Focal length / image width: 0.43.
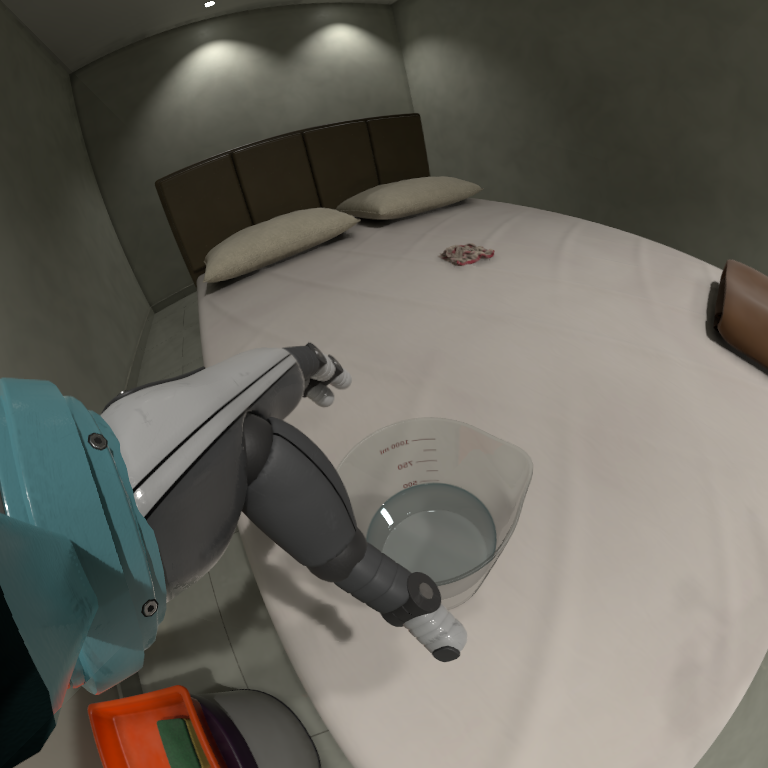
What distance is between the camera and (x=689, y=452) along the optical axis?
28.3cm

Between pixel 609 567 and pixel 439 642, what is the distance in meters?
0.258

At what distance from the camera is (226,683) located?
486 mm

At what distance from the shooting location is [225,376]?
8.6cm

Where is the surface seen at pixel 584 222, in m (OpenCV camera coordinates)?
(0.772, -0.622, 1.000)

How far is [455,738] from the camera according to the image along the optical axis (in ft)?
0.491

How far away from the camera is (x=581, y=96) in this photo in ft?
4.617

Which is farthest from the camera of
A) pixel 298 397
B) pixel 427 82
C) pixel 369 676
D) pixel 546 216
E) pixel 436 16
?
pixel 427 82

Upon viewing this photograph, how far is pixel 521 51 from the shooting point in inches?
58.12

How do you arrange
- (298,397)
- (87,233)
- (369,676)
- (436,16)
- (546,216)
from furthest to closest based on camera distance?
(436,16) > (87,233) > (546,216) > (369,676) > (298,397)

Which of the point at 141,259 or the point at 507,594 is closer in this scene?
the point at 507,594

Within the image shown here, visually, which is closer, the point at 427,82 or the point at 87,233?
the point at 87,233

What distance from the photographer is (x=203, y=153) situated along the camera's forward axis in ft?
7.023

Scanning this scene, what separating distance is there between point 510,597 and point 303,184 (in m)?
1.714

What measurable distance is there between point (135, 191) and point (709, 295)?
367.3 centimetres

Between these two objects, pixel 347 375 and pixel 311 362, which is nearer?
pixel 311 362

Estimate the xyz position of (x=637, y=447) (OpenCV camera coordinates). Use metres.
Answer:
(0.312, 0.078, 0.317)

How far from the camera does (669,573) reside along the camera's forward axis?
0.656 feet

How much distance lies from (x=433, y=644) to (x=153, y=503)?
0.103 m

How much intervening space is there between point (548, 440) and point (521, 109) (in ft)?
9.652

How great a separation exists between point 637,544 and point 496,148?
3.239 meters

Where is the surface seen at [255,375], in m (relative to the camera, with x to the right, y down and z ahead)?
(-0.040, -0.003, 0.097)

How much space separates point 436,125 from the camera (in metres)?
2.745
